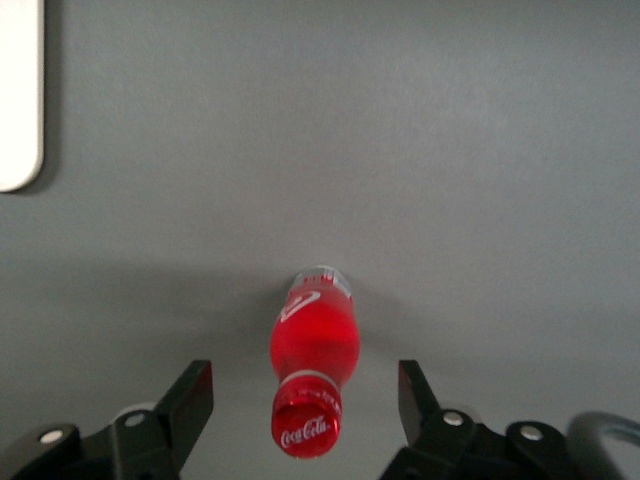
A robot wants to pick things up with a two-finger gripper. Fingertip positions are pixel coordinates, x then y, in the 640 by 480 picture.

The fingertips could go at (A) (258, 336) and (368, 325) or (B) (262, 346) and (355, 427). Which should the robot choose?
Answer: B

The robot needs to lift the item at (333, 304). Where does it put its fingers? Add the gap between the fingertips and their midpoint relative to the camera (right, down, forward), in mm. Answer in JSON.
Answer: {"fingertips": [[256, 367], [365, 373]], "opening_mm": 50, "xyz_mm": [-6, 60, 176]}

